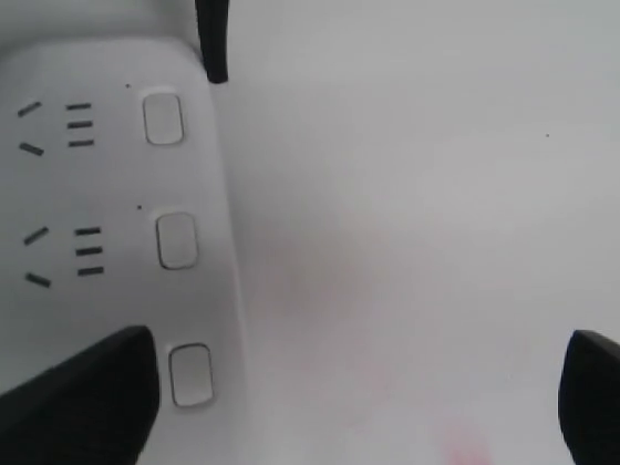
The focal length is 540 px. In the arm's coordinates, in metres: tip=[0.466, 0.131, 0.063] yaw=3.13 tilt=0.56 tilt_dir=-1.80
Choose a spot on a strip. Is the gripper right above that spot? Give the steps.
Strip: at (42, 231)
Going straight down, the gripper lands at: (322, 376)
Gap right in the picture ~ -0.089 m
Gap up in the picture ~ 0.043 m
Picture right, in the arm's axes = (cos(yaw), sin(yaw)) = (cos(3.13), sin(3.13)) = (-1.000, 0.012)
Picture up, in the arm's axes = (-sin(yaw), cos(yaw)) = (-0.012, -1.000)
Move = gap right * picture right + gap up * picture up = -0.089 * (-1.000, 0.012) + 0.043 * (-0.012, -1.000) = (0.088, -0.044) m
Target = tip + move = (0.466, 0.131) + (0.088, -0.044) = (0.554, 0.087) m
Length of the move = sqrt(0.088**2 + (-0.044)**2) = 0.098 m
Lined up (within 0.02 m)? 0.098 >= 0.02, so no
